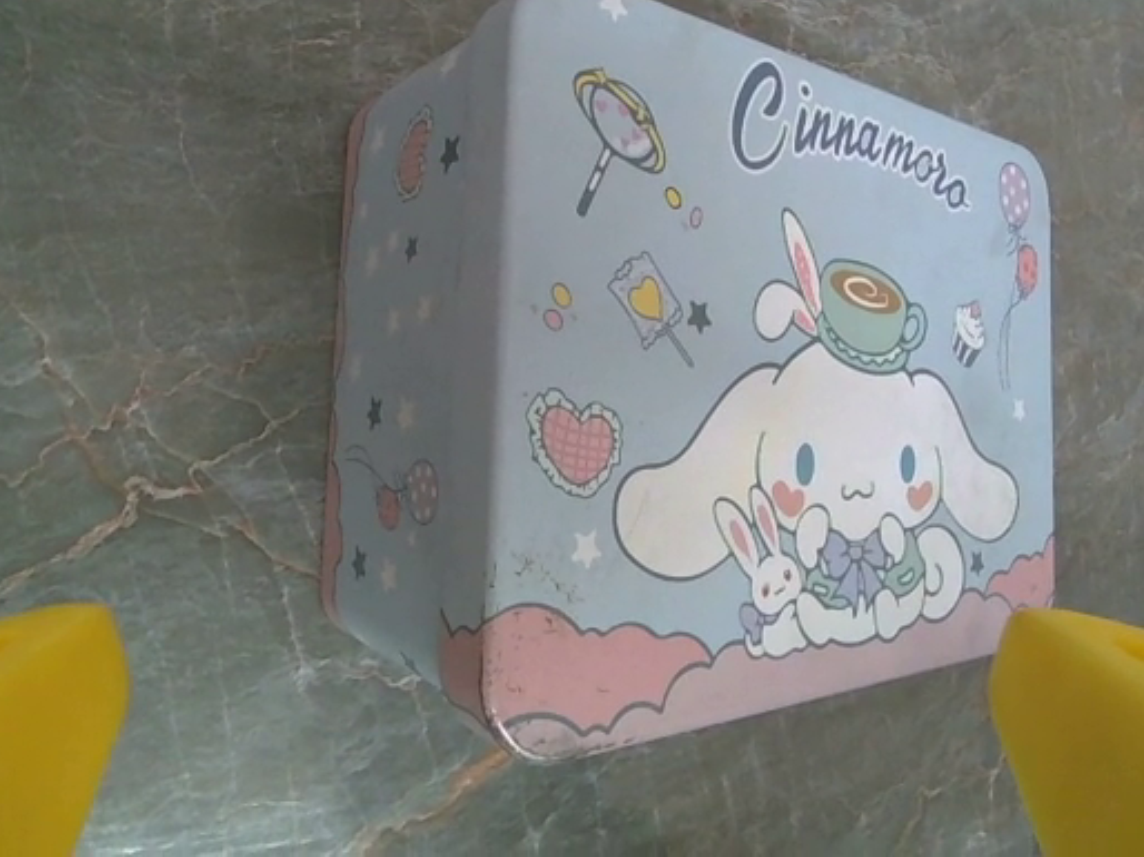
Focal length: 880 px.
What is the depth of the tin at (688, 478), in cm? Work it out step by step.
True size ≈ 12.8 cm
Edge pixels: (688, 14), (688, 731)
Apparent size = 731 − 14 = 717 px
Distance from the camera = focal length × true size / apparent size = 880 × 12.8 / 717 = 15.7 cm
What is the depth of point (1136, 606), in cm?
41.7
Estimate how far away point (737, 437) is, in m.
0.162
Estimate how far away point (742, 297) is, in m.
0.164
